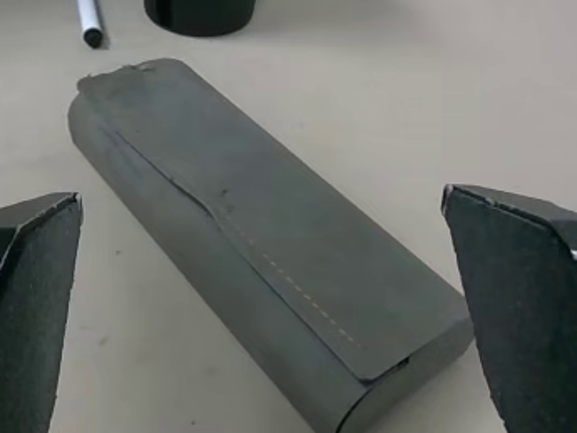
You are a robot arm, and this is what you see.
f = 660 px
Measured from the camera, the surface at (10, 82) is 266mm away.
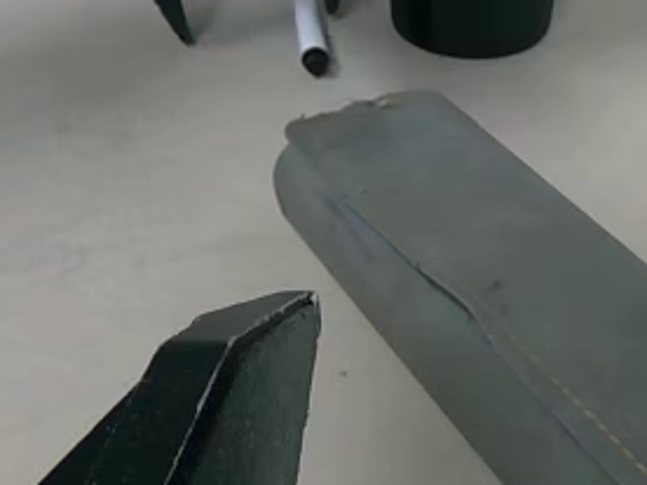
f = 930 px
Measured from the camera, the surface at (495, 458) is 181mm away.
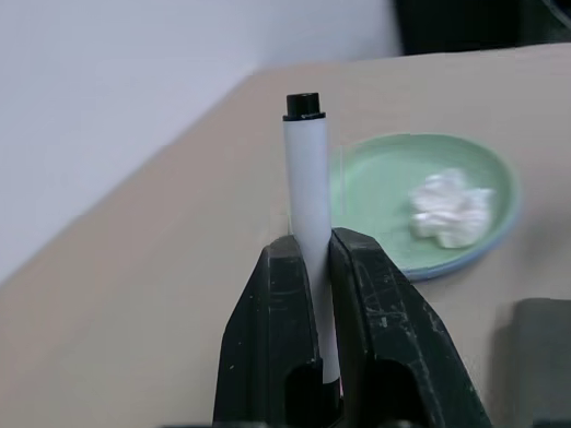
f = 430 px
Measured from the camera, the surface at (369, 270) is 77mm away.
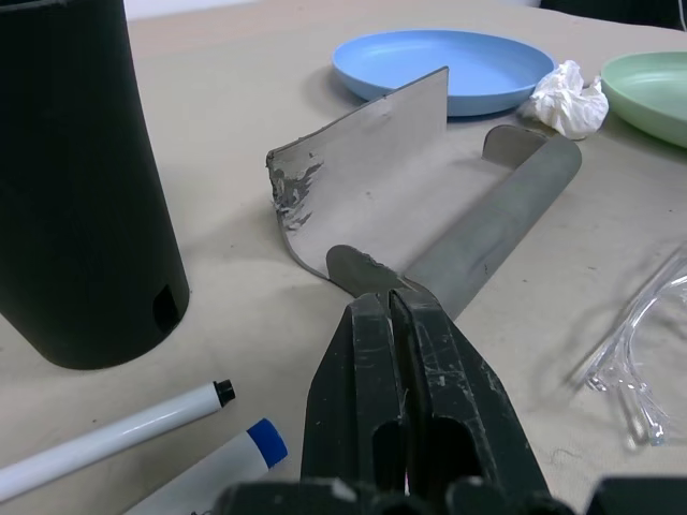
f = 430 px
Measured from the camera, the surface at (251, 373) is 156mm away.
